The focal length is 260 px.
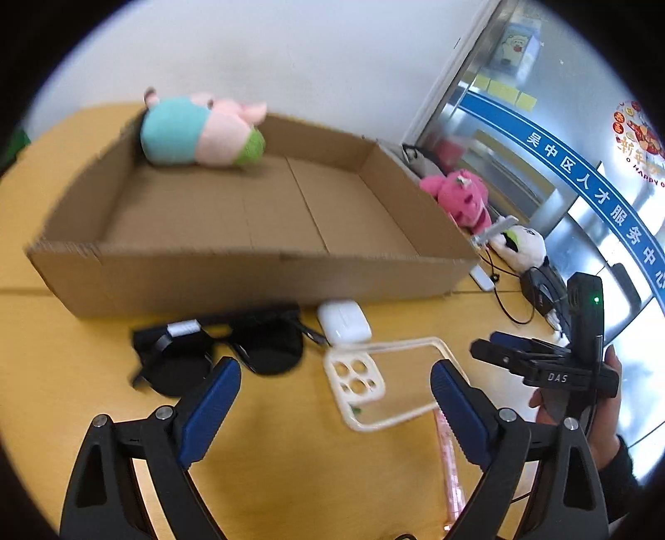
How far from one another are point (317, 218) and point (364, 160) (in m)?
0.253

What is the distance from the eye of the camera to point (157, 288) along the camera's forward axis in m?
0.138

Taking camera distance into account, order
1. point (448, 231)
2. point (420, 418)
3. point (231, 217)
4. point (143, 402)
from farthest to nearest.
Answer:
point (448, 231) → point (231, 217) → point (420, 418) → point (143, 402)

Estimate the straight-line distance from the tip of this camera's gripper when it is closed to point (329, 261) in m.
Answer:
0.067

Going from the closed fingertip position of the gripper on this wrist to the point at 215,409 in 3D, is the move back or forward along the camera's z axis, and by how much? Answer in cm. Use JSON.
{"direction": "back", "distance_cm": 5.0}

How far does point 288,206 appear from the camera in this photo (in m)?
0.331

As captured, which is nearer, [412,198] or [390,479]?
[390,479]

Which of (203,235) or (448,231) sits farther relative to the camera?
(448,231)

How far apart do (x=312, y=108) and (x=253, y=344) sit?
0.884m

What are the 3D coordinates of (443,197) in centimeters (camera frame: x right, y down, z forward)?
(27.1, -22.3, 56.6)

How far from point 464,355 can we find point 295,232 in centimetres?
26.2

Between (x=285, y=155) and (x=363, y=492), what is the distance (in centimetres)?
50.9

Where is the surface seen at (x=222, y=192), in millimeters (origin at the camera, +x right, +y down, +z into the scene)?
(-149, -125, 296)

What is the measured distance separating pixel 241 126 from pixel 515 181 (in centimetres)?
85.7

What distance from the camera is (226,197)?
293 millimetres

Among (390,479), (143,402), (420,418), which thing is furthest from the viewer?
(420,418)

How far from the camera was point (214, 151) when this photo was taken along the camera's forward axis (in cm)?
28.3

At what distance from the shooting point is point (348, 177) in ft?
1.600

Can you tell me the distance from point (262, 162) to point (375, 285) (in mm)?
317

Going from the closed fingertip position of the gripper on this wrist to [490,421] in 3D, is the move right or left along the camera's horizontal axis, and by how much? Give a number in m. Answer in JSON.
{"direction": "right", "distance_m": 0.051}

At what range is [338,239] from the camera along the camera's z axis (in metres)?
0.325

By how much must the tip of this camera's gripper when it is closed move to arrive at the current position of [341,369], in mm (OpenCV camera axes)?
(6, 37, 83)

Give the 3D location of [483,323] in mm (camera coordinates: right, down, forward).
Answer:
(234, 58, 351)

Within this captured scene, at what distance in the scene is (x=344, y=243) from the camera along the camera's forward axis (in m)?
0.323

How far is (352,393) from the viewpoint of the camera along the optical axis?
202 mm

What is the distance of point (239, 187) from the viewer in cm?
31.6

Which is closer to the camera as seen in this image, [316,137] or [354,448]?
[354,448]
